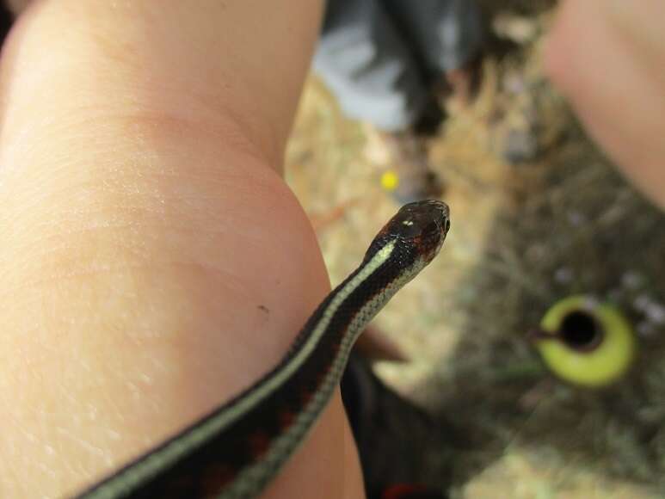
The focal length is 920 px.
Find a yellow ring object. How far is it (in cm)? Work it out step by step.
Position in the image: (593, 353)
Edges: (540, 326), (633, 359)
Size in pixels = sqrt((633 - 540)**2 + (359 - 326)**2) = 99 px
Real size ~ 9.0 cm
Distance from the camera = focal length * real size / size in pixels = 920 * 9.0 / 99 = 83.6 cm
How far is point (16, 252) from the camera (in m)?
0.560
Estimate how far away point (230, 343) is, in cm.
53.1
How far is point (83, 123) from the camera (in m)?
0.591
